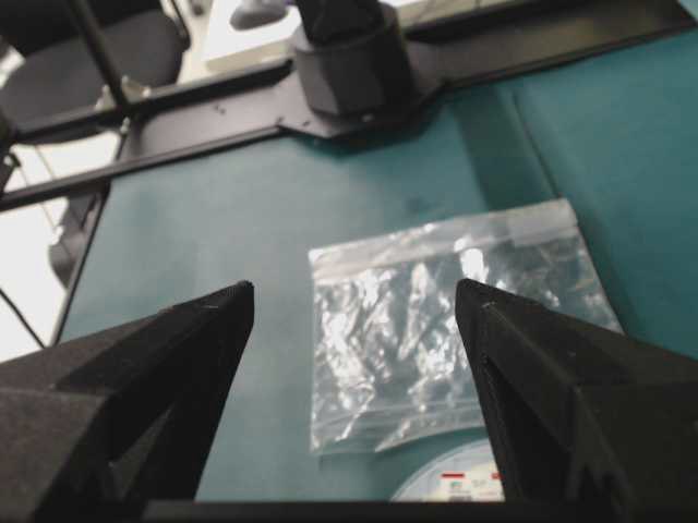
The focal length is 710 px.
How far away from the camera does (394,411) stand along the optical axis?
0.473 meters

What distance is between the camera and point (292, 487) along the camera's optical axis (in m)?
0.453

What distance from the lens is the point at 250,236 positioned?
2.130ft

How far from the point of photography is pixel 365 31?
0.693m

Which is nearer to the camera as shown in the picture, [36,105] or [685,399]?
[685,399]

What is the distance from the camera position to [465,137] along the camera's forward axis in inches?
26.74

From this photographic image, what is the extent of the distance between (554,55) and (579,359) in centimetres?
71.3

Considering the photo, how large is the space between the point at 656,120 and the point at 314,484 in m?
0.437

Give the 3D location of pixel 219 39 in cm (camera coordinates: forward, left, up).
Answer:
(111.0, 19.4, 36.2)

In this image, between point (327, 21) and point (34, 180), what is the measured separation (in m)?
0.432

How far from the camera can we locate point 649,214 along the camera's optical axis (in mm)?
547

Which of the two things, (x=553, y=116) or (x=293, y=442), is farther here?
(x=553, y=116)

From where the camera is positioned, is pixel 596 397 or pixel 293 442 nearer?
pixel 596 397

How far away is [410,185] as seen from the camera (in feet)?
2.123

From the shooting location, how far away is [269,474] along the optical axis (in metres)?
0.464

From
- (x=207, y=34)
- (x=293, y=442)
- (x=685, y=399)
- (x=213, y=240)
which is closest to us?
(x=685, y=399)

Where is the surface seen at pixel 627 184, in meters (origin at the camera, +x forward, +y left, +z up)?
(0.577, -0.231, 0.070)

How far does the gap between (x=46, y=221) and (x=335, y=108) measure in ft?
1.097

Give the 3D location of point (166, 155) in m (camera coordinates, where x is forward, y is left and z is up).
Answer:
(0.779, 0.195, 0.127)

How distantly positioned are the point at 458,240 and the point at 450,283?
40mm

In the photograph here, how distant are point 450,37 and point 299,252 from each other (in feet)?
1.208

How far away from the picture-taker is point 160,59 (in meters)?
1.516

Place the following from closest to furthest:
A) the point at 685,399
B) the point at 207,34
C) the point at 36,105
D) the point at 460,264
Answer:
the point at 685,399, the point at 460,264, the point at 207,34, the point at 36,105
